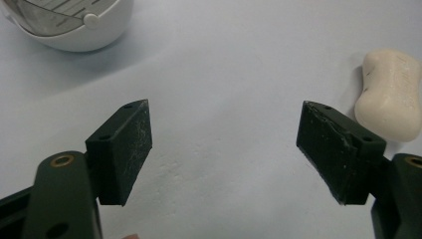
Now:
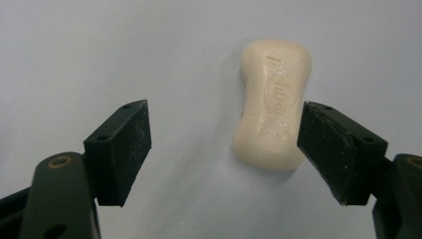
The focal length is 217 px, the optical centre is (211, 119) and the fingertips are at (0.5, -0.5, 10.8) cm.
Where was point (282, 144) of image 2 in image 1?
[409, 112]
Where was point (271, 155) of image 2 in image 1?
[398, 118]
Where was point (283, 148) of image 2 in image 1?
[410, 115]
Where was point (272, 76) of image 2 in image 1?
[400, 68]
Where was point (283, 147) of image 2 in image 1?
[410, 115]
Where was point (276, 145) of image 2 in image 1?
[404, 112]
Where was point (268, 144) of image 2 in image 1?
[397, 109]
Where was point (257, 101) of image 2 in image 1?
[388, 79]
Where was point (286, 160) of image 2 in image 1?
[412, 125]
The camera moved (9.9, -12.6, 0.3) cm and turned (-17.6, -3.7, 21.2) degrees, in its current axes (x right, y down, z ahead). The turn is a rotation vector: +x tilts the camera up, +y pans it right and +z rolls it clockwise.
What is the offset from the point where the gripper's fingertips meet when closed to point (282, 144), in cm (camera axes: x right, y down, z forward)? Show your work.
Same point in image 1: (409, 112)
Lens distortion: small
Without the rotation = (409, 112) rotated by (17.6, 3.7, -21.2) degrees = (430, -50)
Disparity in y = -50 - 144 = -194 px
Pixels from centre = -50 - 119 = -169 px
Depth = (focal length · move down - pixels from centre · move ahead) / disparity = (217 · (-12.6) - (-169) · 0.3) / (-194) = (-2734.2 - (-50.7)) / (-194) = -2683.5 / (-194) = 13.8 cm
Right of the camera = (x - centre x) · depth / focal length = (282 - 211) · 13.8 / 217 = 4.5 cm
Down from the camera = (y - centre y) · depth / focal length = (144 - 119) · 13.8 / 217 = 1.6 cm
Offset = (right, down, depth) - fingertips = (4.5, 1.6, 13.8) - (0.5, -0.5, 10.8) = (4.0, 2.1, 3.0) cm
Would the fingertips close on that exact spot? no
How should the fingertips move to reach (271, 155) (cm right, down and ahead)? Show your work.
Same point in image 1: (398, 118)
Lens distortion: small
Without the rotation = (398, 118) rotated by (17.6, 3.7, -21.2) degrees = (417, -37)
Disparity in y = -37 - 155 = -192 px
Pixels from centre = -37 - 119 = -156 px
Depth = (focal length · move down - pixels from centre · move ahead) / disparity = (217 · (-12.6) - (-156) · 0.3) / (-192) = (-2734.2 - (-46.8)) / (-192) = -2687.4 / (-192) = 14.0 cm
Right of the camera = (x - centre x) · depth / focal length = (271 - 211) · 14.0 / 217 = 3.9 cm
Down from the camera = (y - centre y) · depth / focal length = (155 - 119) · 14.0 / 217 = 2.3 cm
Offset = (right, down, depth) - fingertips = (3.9, 2.3, 14.0) - (0.5, -0.5, 10.8) = (3.4, 2.8, 3.2) cm
Would the fingertips close on that exact spot? no
